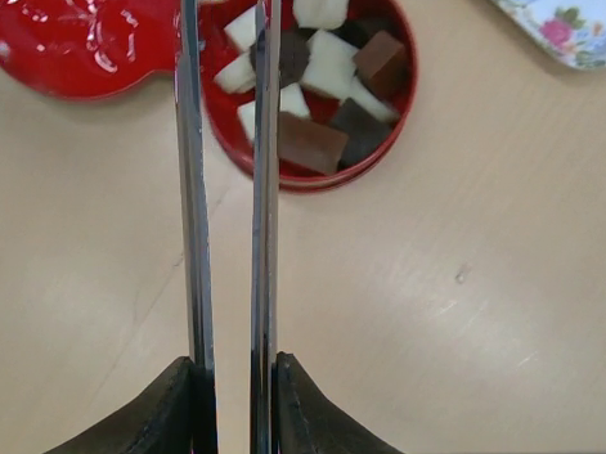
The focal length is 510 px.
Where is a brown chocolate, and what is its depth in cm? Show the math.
Location: (313, 145)
Edge pixels: (301, 165), (315, 122)
Apparent span = √((315 − 301)² + (165 − 122)²) = 45 px
Physical span ≈ 2.1 cm
Depth = focal length × physical span ÷ apparent span = 510 × 2.1 ÷ 45 = 23.8 cm
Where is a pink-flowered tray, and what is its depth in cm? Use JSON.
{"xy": [588, 27], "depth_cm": 26.6}
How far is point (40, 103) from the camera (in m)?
0.300
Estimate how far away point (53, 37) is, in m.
0.270
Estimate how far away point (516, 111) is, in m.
0.275
